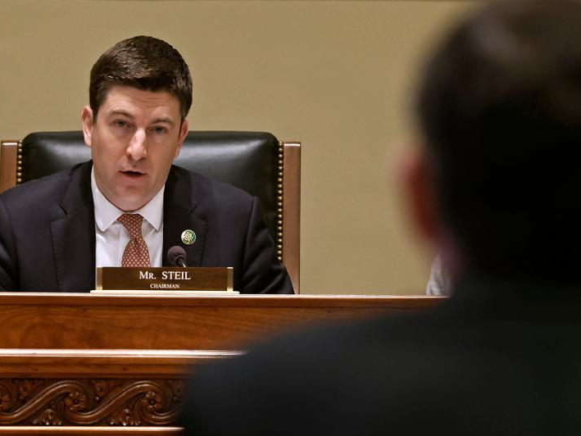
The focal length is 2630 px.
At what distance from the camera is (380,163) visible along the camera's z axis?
918 centimetres

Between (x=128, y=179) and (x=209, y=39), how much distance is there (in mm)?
2375

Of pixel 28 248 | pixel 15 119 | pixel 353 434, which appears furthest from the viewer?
pixel 15 119

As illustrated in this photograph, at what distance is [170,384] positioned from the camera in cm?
447

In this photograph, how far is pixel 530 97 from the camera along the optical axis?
5.56ft

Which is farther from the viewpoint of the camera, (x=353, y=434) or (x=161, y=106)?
(x=161, y=106)

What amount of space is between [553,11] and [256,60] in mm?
7378

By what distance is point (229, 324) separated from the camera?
14.9 feet

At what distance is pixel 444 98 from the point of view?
68.8 inches

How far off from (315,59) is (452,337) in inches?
293

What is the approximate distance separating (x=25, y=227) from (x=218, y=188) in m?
0.64

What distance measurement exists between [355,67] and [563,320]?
7.42m

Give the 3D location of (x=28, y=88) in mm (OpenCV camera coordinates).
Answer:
(-903, -445, 9049)

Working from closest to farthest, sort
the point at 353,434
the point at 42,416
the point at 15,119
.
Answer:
the point at 353,434
the point at 42,416
the point at 15,119

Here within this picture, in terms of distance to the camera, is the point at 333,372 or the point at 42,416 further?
the point at 42,416

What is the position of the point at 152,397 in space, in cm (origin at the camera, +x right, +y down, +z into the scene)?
(-23, 31, 446)

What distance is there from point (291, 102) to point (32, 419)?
4.81 meters

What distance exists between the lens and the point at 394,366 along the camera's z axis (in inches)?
65.9

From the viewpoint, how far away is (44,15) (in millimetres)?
9045

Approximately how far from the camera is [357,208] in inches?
360

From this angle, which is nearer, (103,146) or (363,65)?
(103,146)

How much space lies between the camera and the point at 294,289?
23.3ft

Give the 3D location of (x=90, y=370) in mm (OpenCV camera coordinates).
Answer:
(-339, 259, 4447)
